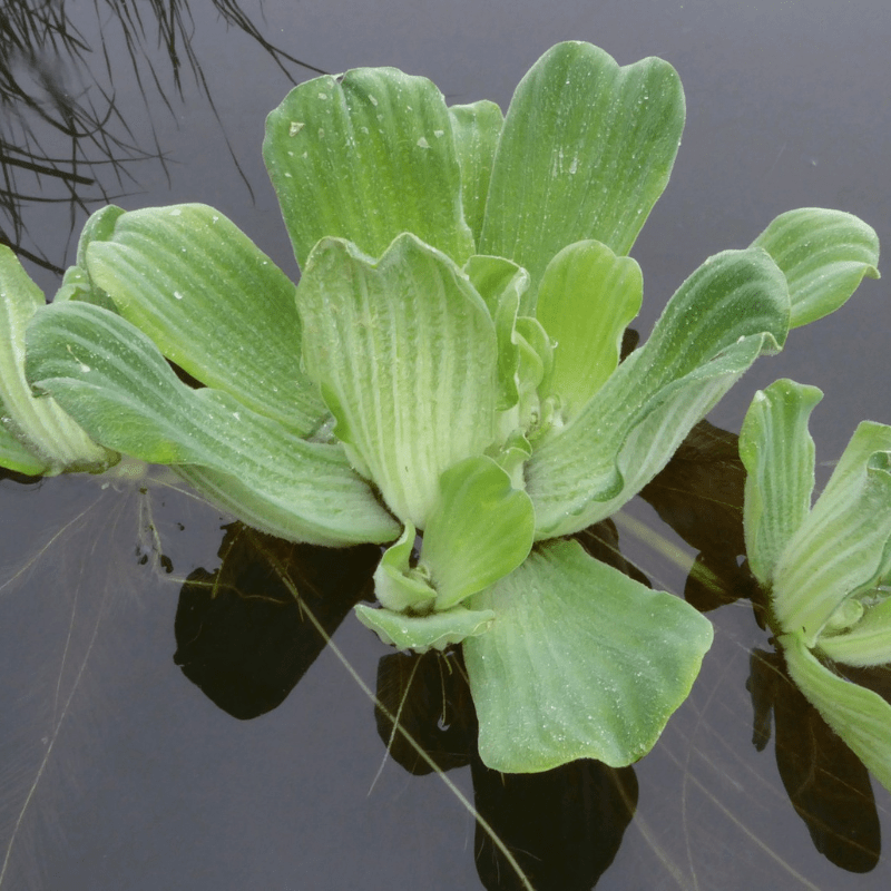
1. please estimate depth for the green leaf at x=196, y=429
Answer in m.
approx. 0.362 m
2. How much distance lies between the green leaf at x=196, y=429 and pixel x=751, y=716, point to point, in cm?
approx. 16.7 cm
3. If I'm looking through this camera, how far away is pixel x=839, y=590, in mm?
approx. 366 mm
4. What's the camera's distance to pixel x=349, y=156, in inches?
approx. 16.3 in
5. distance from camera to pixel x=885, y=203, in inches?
approx. 20.1 in
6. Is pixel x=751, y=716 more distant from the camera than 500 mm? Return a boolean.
false
